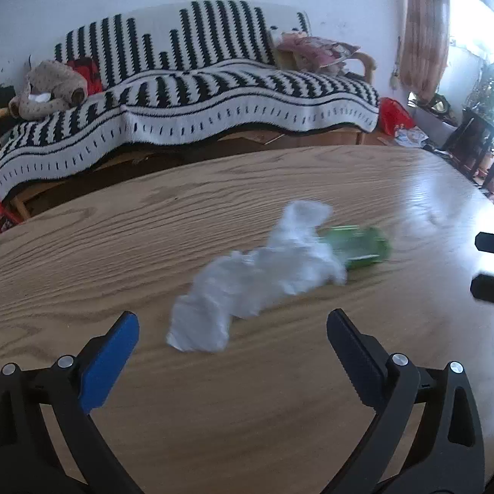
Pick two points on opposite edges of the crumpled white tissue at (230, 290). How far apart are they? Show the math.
True span: about 11.7 cm
Endpoints: (169, 324), (321, 240)
Apparent span = sqrt((321 - 169)^2 + (324 - 240)^2) = 174 px
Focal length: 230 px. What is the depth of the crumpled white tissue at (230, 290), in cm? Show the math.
Distance from the camera = focal length * true span / apparent span = 230 * 11.7 / 174 = 15.5 cm
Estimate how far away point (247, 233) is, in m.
0.213
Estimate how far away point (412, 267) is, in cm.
17.9
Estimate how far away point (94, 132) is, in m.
0.570
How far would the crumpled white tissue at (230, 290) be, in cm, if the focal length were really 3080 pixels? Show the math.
Distance from the camera = focal length * true span / apparent span = 3080 * 11.7 / 174 = 207.1 cm
